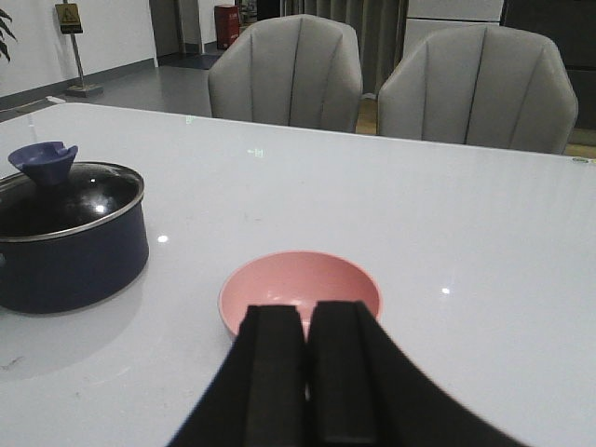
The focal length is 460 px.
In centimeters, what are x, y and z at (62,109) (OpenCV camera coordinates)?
(-53.4, -23.8, 106.3)

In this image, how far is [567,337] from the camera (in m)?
0.422

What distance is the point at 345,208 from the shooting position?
646mm

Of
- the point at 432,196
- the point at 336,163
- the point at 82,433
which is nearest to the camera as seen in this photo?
the point at 82,433

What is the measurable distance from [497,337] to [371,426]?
0.389 m

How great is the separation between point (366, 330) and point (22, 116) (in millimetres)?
1119

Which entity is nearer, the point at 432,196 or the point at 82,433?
the point at 82,433

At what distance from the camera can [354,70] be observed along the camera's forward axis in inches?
50.17

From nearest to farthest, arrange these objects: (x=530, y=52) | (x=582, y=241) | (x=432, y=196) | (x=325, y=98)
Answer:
(x=582, y=241) < (x=432, y=196) < (x=530, y=52) < (x=325, y=98)

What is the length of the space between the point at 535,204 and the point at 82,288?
591 millimetres

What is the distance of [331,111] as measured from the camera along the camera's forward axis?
1.335 metres

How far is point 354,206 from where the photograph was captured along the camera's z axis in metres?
0.652

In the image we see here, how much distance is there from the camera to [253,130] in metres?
0.945

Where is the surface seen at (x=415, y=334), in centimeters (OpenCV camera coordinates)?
(11.1, 11.2, 42.3)

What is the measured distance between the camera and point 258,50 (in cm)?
140.3

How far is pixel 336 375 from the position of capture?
0.092 meters

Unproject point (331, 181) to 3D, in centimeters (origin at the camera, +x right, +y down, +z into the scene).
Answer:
(5.7, -5.0, 72.5)

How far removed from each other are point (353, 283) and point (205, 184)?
0.359 m

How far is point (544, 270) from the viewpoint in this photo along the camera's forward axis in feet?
1.693

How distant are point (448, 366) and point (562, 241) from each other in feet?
0.936

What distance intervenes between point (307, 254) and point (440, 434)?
37.2 centimetres

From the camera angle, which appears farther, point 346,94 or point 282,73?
point 282,73

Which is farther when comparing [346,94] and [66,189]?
[346,94]
